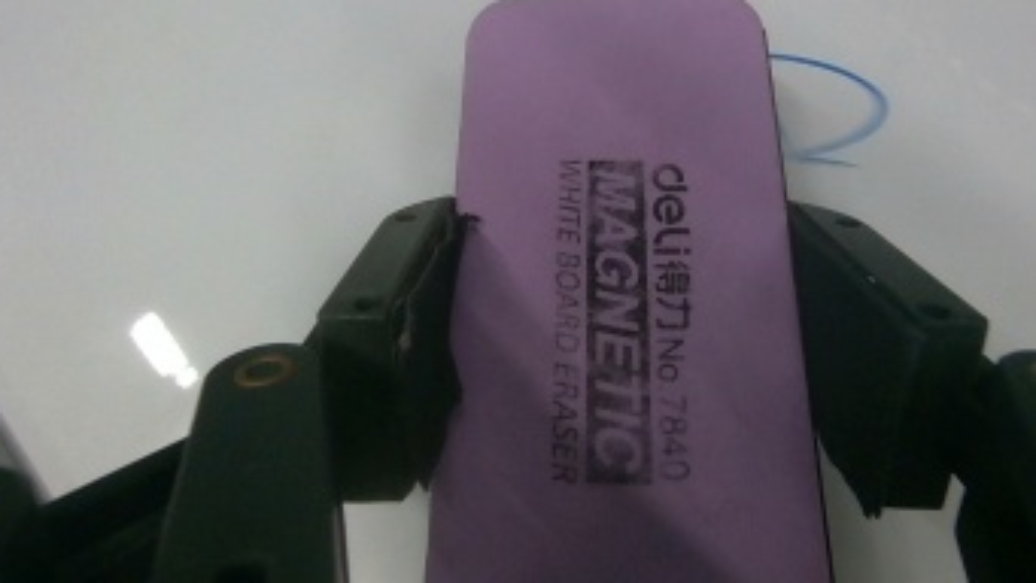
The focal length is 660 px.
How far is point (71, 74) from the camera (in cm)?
15.2
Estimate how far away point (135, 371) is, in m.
0.125
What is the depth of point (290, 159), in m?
0.139
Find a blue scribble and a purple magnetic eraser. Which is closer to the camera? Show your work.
Blue scribble: pixel (815, 153), depth ≈ 13.1 cm
Purple magnetic eraser: pixel (627, 472), depth ≈ 7.6 cm
Comparison: 7.6 < 13.1
Closer to the camera: purple magnetic eraser
